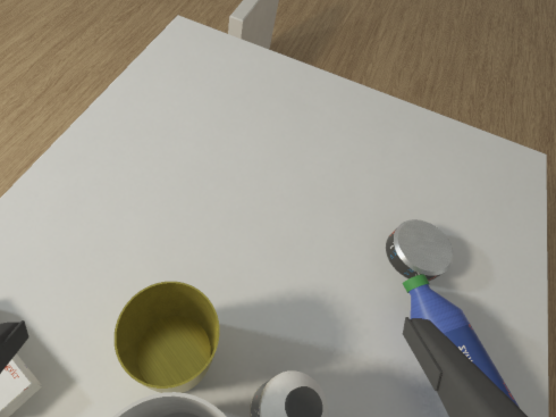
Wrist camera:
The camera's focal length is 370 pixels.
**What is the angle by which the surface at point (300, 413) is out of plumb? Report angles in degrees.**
90

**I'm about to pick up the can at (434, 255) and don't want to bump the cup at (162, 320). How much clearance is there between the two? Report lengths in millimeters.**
272

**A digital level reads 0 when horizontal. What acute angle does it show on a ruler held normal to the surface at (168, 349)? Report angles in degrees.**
90

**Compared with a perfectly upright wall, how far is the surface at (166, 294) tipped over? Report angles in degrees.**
1

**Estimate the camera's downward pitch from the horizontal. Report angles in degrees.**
58

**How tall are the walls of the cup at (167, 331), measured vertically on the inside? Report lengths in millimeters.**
113

